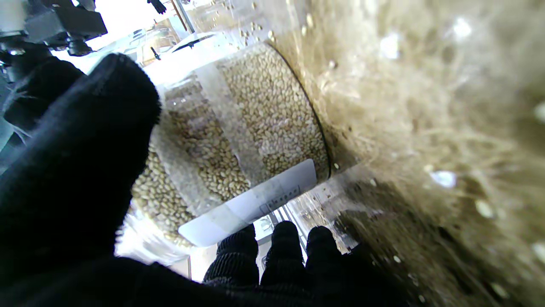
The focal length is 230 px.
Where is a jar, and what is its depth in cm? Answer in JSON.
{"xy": [239, 149], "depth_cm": 8.8}
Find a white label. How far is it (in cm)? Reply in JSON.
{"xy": [207, 229], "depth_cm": 9.3}
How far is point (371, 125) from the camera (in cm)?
6.3
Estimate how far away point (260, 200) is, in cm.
9.8
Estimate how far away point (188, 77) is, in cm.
9.2
